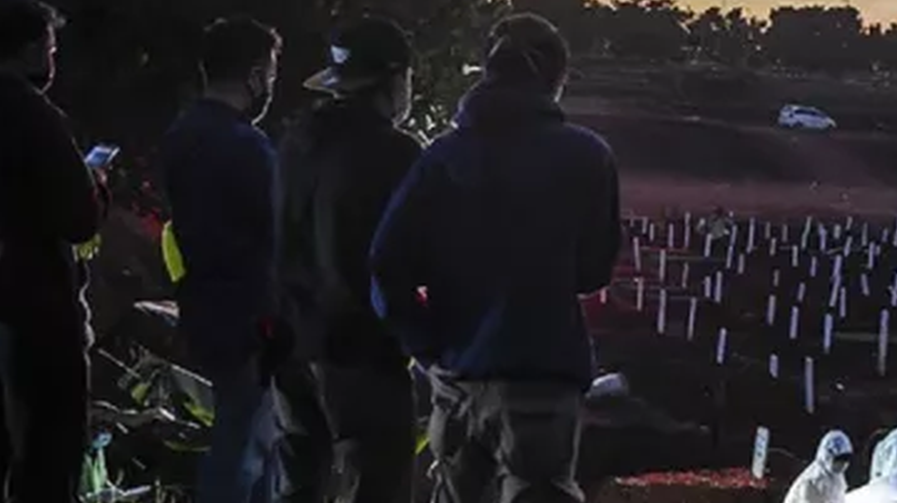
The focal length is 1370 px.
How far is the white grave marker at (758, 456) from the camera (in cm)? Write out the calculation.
Edges: (762, 425), (757, 480)
True span parallel to the image plane ≈ 39.9 cm
Apparent span = √((762 − 757)² + (480 − 425)²) = 55 px
Depth = focal length × true span / apparent span = 1370 × 39.9 / 55 = 993.9 cm
